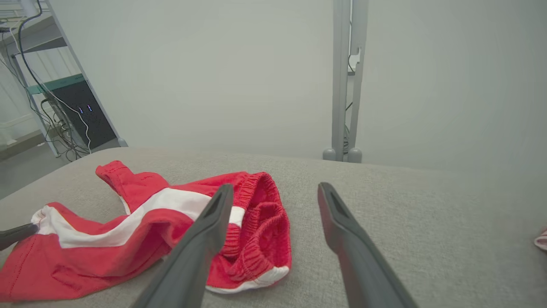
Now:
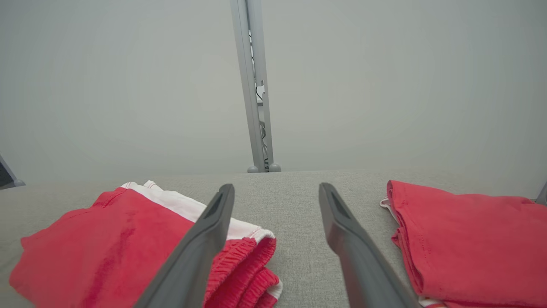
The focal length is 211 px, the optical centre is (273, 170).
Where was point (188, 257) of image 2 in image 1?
on the gripper
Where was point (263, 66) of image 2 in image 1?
[362, 29]
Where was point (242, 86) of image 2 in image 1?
[332, 55]
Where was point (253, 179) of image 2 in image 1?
[341, 172]
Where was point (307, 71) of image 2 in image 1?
[422, 35]
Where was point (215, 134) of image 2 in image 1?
[294, 109]
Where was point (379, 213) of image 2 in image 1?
[531, 255]
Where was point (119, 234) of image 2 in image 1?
hidden
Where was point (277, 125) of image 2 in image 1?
[368, 104]
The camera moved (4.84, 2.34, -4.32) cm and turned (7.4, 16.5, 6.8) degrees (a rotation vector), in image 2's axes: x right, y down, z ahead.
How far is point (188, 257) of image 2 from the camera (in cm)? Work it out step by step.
Same point in image 1: it moves with the camera, so can't triangulate
Estimated depth ≈ 7.0 cm
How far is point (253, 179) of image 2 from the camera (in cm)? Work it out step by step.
Same point in image 1: (341, 172)
Lens distortion: small
With the camera's turn undone = (341, 172) rotated by (-7.4, -16.5, -6.8) degrees = (280, 195)
Disparity in x = 280 − 253 = 27 px
Pixels from centre = 280 − 273 = 7 px
Depth = (focal length × move right − pixels from centre × move ahead) / disparity = (211 × 4.84 − 7 × (-4.32)) / 27 = (1021.24 − (-30.24)) / 27 = 1051.48 / 27 = 38.9 cm
